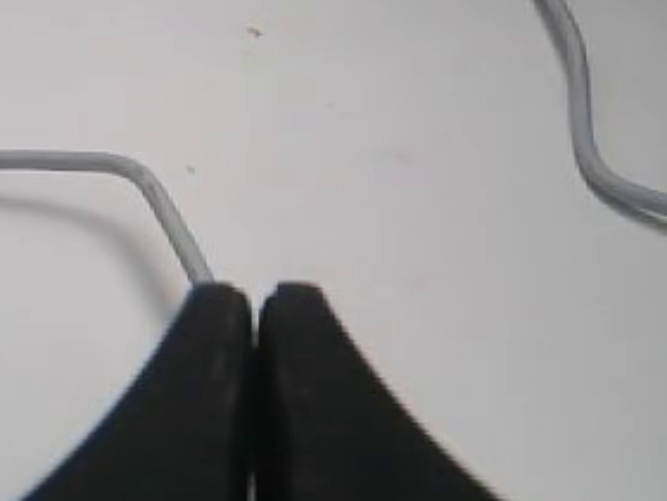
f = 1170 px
Which one is more distant from the lens: pixel 53,331 or pixel 136,392? I'd go with pixel 53,331.
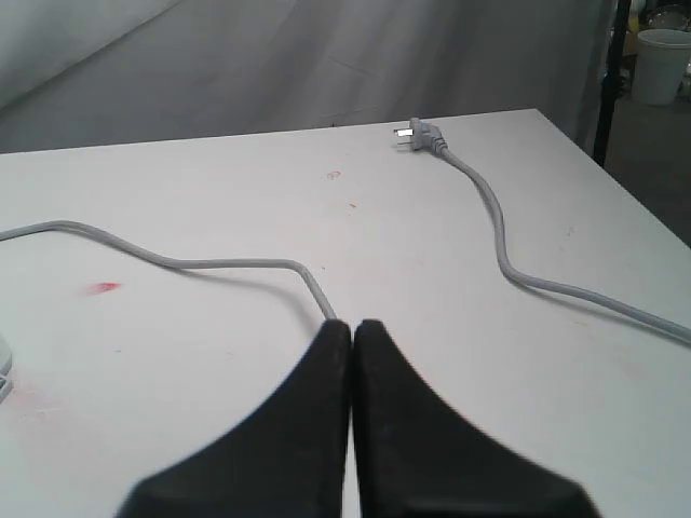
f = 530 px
Which one is more distant from the lens: pixel 557,80 or pixel 606,308? I'd go with pixel 557,80.
